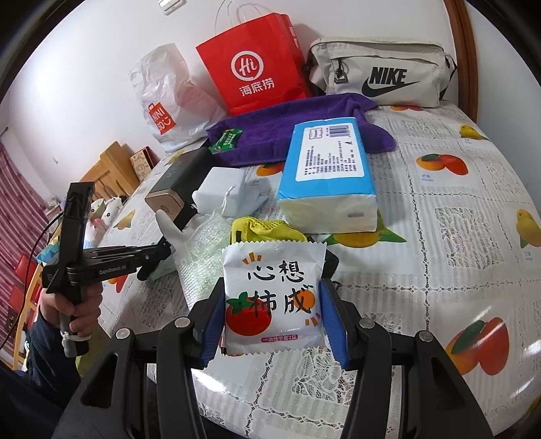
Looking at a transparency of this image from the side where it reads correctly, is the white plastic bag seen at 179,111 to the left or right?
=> left
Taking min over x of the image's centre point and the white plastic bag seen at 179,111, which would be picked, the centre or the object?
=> the object
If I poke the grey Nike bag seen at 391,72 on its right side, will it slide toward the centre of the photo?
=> yes
